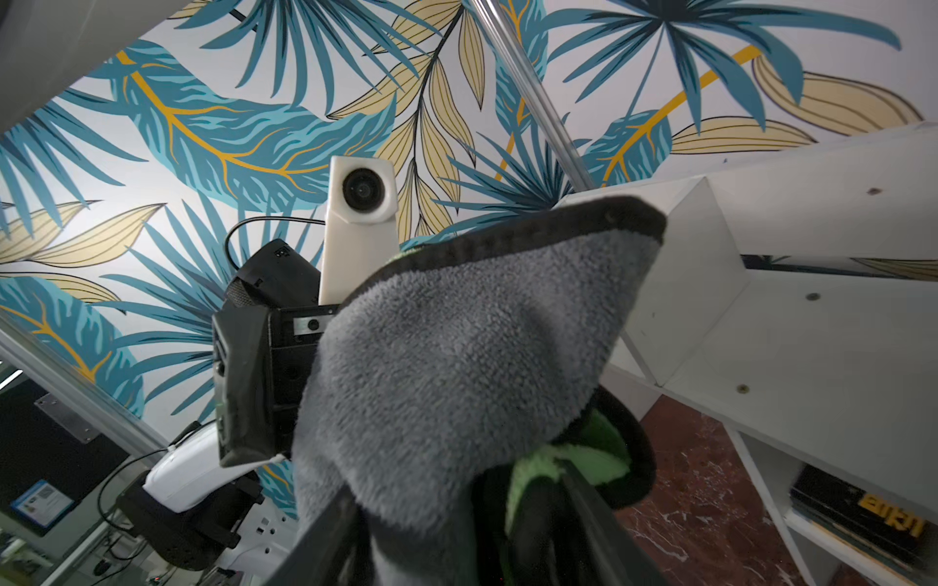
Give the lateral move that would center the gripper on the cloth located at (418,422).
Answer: Probably 9 millimetres to the left.
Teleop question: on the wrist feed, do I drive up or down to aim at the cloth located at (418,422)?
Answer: It has to go up to point at the cloth located at (418,422).
